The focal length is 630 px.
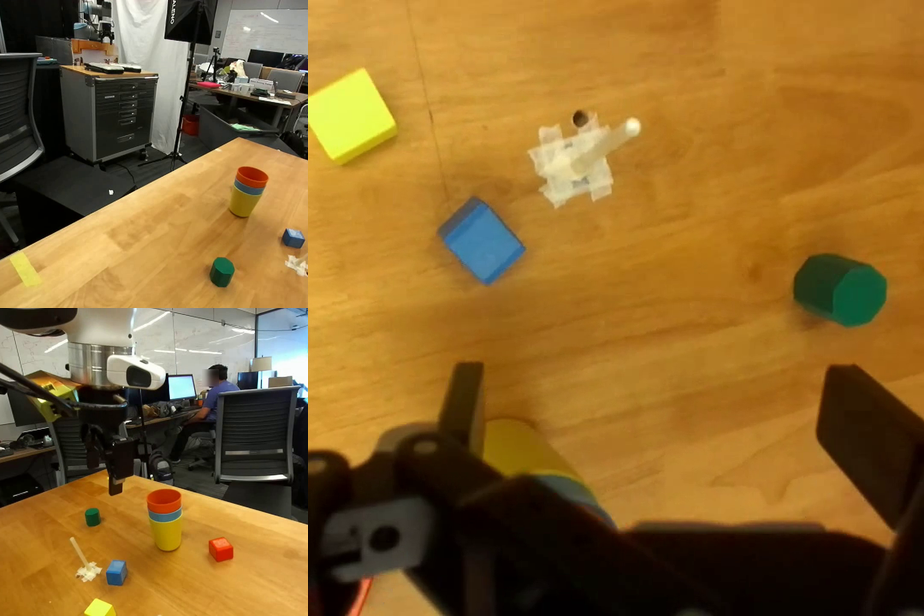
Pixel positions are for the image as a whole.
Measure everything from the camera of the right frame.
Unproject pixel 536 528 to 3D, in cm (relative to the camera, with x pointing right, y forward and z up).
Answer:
(-1.1, 8.6, -3.0)

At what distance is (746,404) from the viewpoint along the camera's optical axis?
0.441m

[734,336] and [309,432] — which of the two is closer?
[309,432]

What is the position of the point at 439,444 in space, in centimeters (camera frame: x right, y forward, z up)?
(-3.2, 11.2, -2.5)

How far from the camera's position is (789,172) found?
1.318 ft

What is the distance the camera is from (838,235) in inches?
16.90

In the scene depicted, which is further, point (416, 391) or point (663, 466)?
point (663, 466)

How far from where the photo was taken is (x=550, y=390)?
0.382 m

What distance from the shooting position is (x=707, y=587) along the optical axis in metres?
0.082

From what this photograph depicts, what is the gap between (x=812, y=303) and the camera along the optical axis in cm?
41.5

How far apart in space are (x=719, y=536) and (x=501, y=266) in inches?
9.34

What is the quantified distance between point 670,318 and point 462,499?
1.017ft

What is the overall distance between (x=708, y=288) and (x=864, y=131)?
0.136 m

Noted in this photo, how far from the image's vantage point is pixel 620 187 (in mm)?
362

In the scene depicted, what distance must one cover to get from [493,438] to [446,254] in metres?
0.107

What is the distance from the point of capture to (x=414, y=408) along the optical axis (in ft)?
1.153

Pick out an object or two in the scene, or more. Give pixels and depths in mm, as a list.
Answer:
- yellow cup (522,449): 334 mm

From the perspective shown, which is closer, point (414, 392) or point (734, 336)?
point (414, 392)
